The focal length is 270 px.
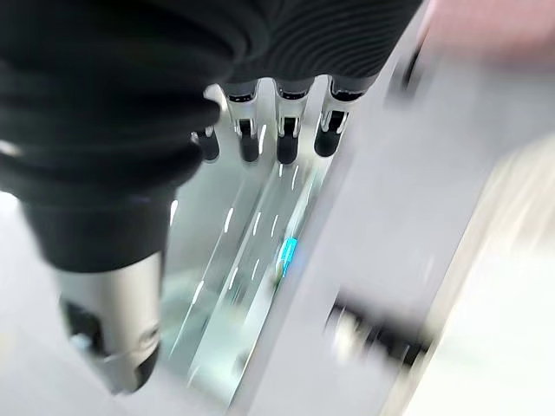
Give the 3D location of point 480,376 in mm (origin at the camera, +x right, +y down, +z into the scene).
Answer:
(353, 248, 429)

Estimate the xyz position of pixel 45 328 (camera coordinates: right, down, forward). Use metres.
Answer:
(-0.652, 0.321, 0.817)

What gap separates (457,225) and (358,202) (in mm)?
198

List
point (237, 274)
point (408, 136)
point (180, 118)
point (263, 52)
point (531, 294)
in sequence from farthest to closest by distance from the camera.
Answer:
point (237, 274), point (408, 136), point (531, 294), point (263, 52), point (180, 118)

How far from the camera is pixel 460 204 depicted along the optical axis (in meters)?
0.552

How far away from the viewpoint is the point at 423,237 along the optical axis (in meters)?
0.570

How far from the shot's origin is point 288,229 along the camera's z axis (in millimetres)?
665

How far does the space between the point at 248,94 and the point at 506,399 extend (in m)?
0.578

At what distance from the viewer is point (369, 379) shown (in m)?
0.581

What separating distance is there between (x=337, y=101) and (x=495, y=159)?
0.594 metres

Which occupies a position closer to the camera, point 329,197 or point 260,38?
point 260,38

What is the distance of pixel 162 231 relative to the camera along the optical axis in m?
0.075

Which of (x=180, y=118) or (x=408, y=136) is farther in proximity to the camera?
(x=408, y=136)

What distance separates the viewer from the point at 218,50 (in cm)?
6.0

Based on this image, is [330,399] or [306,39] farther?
[330,399]

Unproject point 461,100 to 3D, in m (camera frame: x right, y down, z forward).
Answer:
(0.425, -0.258, 0.568)

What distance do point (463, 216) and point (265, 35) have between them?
24.77 inches

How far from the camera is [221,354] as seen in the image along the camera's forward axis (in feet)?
2.260

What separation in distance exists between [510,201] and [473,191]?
10.8 centimetres

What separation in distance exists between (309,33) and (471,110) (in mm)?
662

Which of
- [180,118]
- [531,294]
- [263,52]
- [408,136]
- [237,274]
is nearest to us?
[180,118]

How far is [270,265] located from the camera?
0.670 metres

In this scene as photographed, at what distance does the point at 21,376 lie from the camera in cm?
82.3
